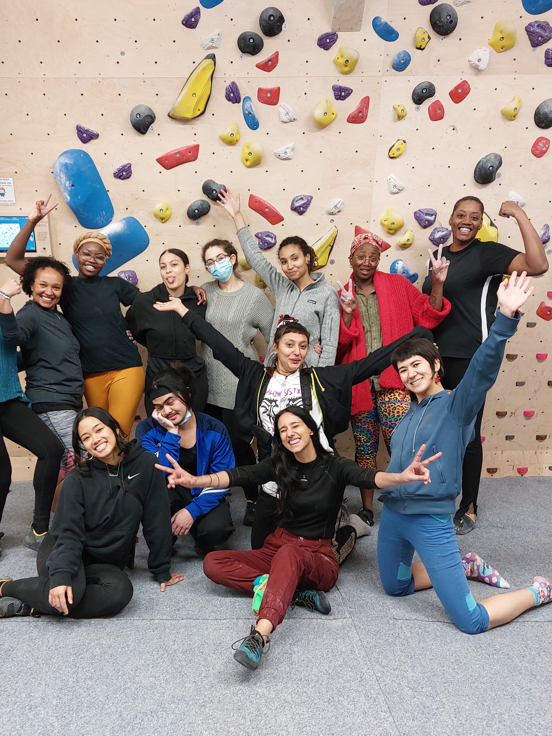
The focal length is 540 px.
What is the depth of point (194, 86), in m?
3.020
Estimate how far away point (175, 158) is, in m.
3.139
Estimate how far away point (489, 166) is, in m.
3.104
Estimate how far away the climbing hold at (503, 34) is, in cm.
296.1
